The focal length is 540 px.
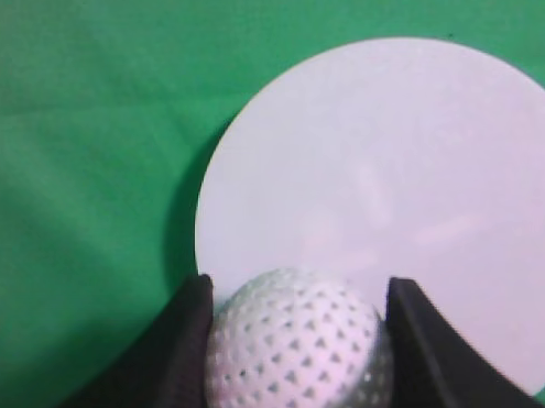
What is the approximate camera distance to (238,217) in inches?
6.74

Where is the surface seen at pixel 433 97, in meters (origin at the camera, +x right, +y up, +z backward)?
(0.046, 0.030, -0.152)

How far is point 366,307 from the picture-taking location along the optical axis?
0.10m

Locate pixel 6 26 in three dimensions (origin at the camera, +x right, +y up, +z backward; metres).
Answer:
(-0.097, 0.065, -0.201)

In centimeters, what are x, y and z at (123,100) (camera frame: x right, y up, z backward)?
(-5.2, 3.6, -19.1)

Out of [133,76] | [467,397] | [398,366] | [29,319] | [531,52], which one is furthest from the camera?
[29,319]

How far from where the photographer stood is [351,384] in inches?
3.75

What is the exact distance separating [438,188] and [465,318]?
0.04 metres

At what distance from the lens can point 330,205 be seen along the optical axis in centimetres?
16.5

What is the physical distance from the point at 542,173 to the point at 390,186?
4.2cm

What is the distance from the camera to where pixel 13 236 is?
0.701 ft

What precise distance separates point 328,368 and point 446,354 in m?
0.02

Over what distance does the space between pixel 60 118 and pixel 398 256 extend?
0.425 ft

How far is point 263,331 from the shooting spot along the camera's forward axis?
0.322 feet

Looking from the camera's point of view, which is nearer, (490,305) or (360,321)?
(360,321)

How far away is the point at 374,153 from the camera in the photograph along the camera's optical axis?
0.16 m

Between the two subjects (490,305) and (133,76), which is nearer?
(490,305)

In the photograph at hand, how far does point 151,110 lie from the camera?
18.8 centimetres

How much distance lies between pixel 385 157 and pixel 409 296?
0.198 feet

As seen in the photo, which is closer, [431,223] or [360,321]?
[360,321]

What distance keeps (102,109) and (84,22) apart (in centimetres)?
3.1

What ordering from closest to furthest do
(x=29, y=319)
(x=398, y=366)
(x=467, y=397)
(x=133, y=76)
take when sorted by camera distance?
(x=467, y=397) → (x=398, y=366) → (x=133, y=76) → (x=29, y=319)

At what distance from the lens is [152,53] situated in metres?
0.18
